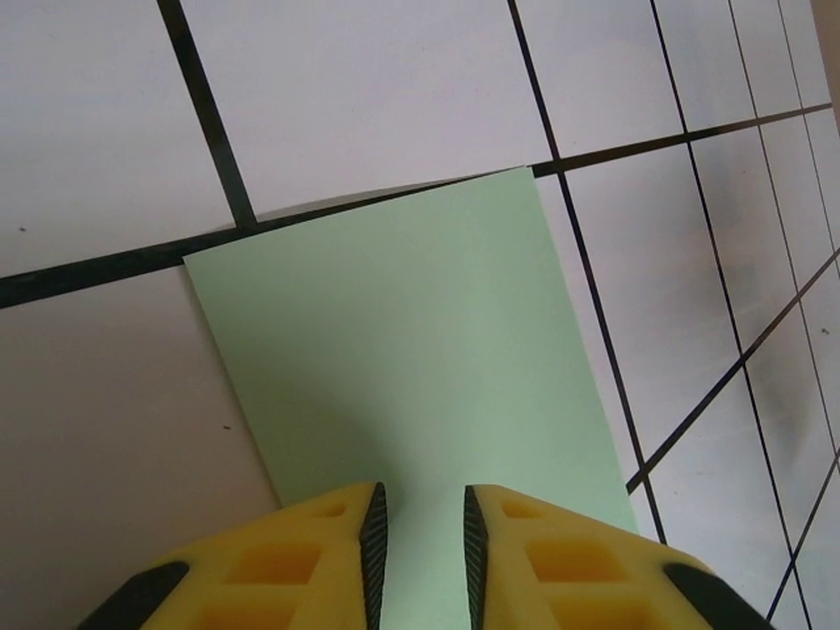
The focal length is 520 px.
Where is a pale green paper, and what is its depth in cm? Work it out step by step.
Position in the image: (398, 337)
Edges: (356, 211), (462, 558)
Apparent size = √((462 − 356)² + (558 − 211)²) = 363 px
Physical size ≈ 7.9 cm
Depth = focal length × physical size ÷ apparent size = 520 × 7.9 ÷ 363 = 11.3 cm
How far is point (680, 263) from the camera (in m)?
0.20
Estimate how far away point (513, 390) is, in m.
0.13
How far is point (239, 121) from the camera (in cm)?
9.3
